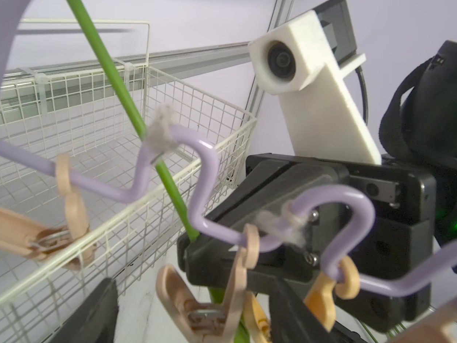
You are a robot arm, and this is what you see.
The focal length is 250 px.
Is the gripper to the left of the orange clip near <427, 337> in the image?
Yes.
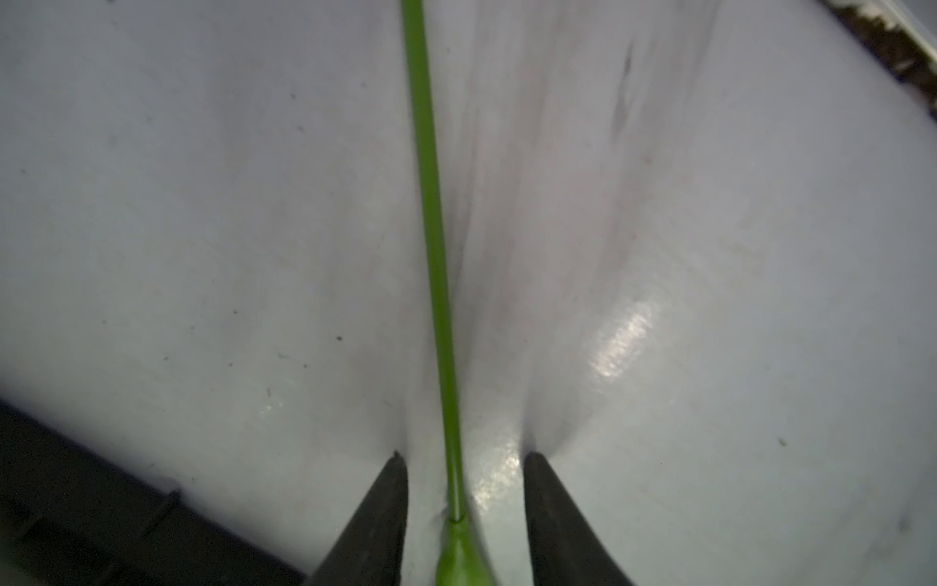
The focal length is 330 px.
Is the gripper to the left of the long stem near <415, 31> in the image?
No.
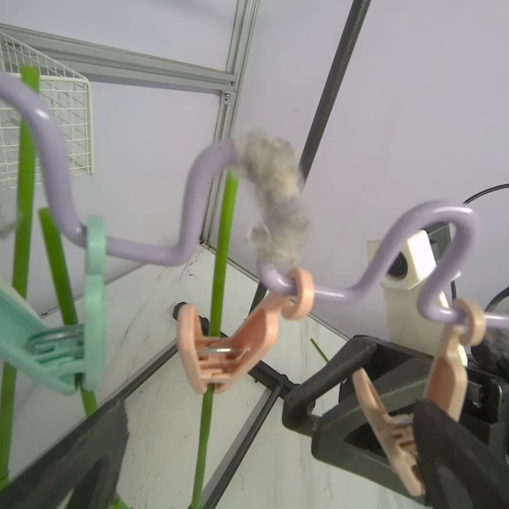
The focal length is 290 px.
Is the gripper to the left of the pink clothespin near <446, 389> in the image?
Yes.
